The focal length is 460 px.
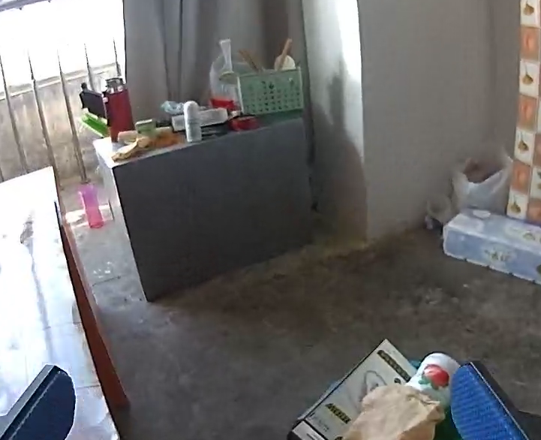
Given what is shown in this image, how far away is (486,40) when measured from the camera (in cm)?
138.2

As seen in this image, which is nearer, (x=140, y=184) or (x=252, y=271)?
(x=140, y=184)

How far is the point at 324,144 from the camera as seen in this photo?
146.6 cm

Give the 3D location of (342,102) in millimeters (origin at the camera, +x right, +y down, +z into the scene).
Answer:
(212, -347, 1317)

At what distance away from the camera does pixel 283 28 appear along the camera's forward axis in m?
1.42

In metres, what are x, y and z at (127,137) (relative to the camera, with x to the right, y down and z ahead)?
(-0.395, -0.233, 1.225)

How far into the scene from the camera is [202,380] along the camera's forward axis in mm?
947

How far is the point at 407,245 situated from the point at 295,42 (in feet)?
2.40

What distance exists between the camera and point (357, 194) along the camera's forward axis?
138.4cm

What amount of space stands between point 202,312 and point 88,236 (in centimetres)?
74.0

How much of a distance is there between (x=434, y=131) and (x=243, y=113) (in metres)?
0.61

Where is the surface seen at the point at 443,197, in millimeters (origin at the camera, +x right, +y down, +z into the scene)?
(587, -82, 1492)

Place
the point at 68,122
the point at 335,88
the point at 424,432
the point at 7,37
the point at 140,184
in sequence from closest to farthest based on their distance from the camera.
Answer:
the point at 424,432 → the point at 140,184 → the point at 335,88 → the point at 7,37 → the point at 68,122

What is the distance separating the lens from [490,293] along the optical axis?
1.11m

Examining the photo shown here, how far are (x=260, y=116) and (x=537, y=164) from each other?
0.81 metres

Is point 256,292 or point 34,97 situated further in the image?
point 34,97

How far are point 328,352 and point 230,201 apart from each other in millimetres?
492

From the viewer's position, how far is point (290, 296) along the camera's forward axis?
3.940 ft

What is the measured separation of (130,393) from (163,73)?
95.4cm

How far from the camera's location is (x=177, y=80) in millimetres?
1398

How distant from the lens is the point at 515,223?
1231 mm

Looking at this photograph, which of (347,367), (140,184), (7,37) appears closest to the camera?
(347,367)
